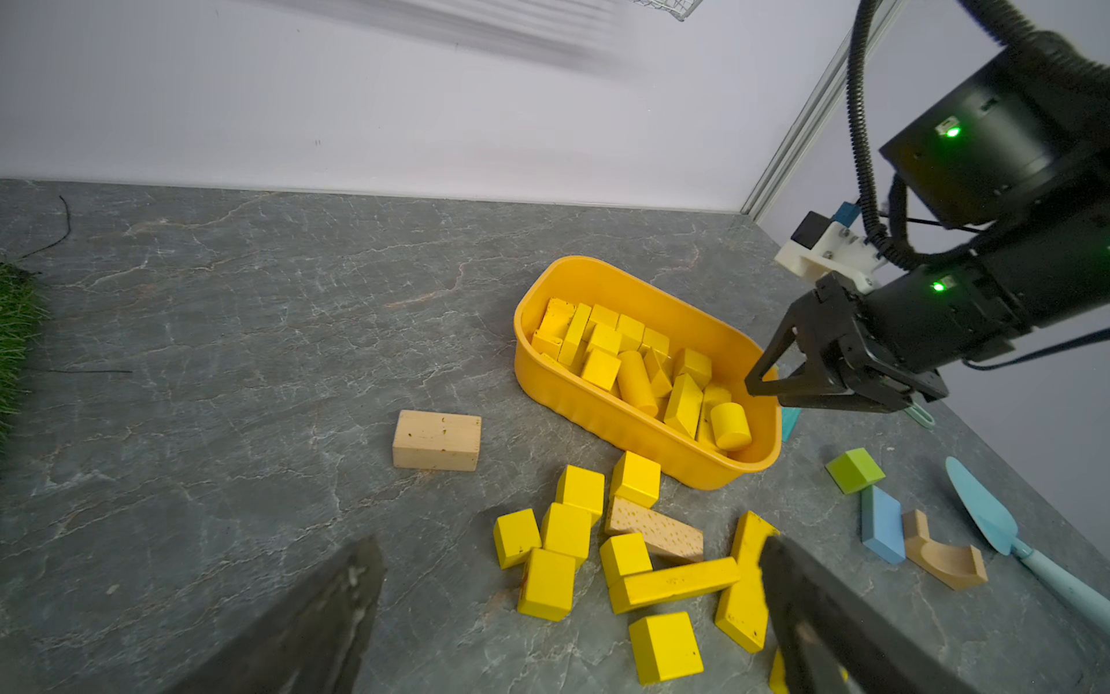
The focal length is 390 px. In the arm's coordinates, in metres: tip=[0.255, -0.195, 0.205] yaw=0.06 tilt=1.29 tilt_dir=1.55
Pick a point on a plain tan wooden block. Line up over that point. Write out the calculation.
Plain tan wooden block: pixel (654, 532)
Going straight down, the gripper lands at: (466, 686)
Offset right in the picture ≈ 0.123 m
Offset up in the picture ≈ 0.086 m
Picture right, in the arm's axes = (cos(yaw), sin(yaw)) = (cos(0.06), sin(0.06)) = (0.998, 0.060)
Picture up, in the arm's axes = (-sin(yaw), cos(yaw)) = (-0.060, 0.998)
Move = offset right × picture right + offset up × picture up = 0.123 × (0.998, 0.060) + 0.086 × (-0.060, 0.998) = (0.118, 0.093) m
New position = tip + move = (0.255, -0.195) + (0.118, 0.093) = (0.373, -0.102) m
Distance to move = √(0.118² + 0.093²) = 0.150 m
Lined up before moving (within 0.02 m)? 0.150 ≥ 0.02, so no
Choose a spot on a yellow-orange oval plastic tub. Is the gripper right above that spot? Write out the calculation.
Yellow-orange oval plastic tub: pixel (600, 415)
Going straight down, the gripper lands at: (466, 686)
Offset right in the picture ≈ 0.077 m
Offset up in the picture ≈ 0.159 m
Picture right, in the arm's axes = (cos(yaw), sin(yaw)) = (cos(0.06), sin(0.06)) = (0.998, 0.060)
Picture up, in the arm's axes = (-sin(yaw), cos(yaw)) = (-0.060, 0.998)
Move = offset right × picture right + offset up × picture up = 0.077 × (0.998, 0.060) + 0.159 × (-0.060, 0.998) = (0.067, 0.163) m
New position = tip + move = (0.255, -0.195) + (0.067, 0.163) = (0.322, -0.032) m
Distance to move = √(0.067² + 0.163²) = 0.176 m
Lined up (within 0.02 m)? 0.176 ≥ 0.02, so no
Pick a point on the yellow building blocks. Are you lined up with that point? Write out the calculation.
Yellow building blocks: pixel (663, 645)
Going straight down, the gripper lands at: (466, 686)
Offset right in the picture ≈ 0.109 m
Offset up in the picture ≈ 0.017 m
Picture right, in the arm's axes = (cos(yaw), sin(yaw)) = (cos(0.06), sin(0.06)) = (0.998, 0.060)
Picture up, in the arm's axes = (-sin(yaw), cos(yaw)) = (-0.060, 0.998)
Move = offset right × picture right + offset up × picture up = 0.109 × (0.998, 0.060) + 0.017 × (-0.060, 0.998) = (0.108, 0.024) m
New position = tip + move = (0.255, -0.195) + (0.108, 0.024) = (0.363, -0.171) m
Distance to move = √(0.108² + 0.024²) = 0.111 m
Lined up (within 0.02 m)? 0.111 ≥ 0.02, so no
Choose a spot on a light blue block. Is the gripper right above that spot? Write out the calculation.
Light blue block: pixel (881, 522)
Going straight down, the gripper lands at: (466, 686)
Offset right in the picture ≈ 0.354 m
Offset up in the picture ≈ 0.117 m
Picture right, in the arm's axes = (cos(yaw), sin(yaw)) = (cos(0.06), sin(0.06)) = (0.998, 0.060)
Picture up, in the arm's axes = (-sin(yaw), cos(yaw)) = (-0.060, 0.998)
Move = offset right × picture right + offset up × picture up = 0.354 × (0.998, 0.060) + 0.117 × (-0.060, 0.998) = (0.346, 0.138) m
New position = tip + move = (0.255, -0.195) + (0.346, 0.138) = (0.601, -0.057) m
Distance to move = √(0.346² + 0.138²) = 0.373 m
Lined up (within 0.02 m)? 0.373 ≥ 0.02, so no
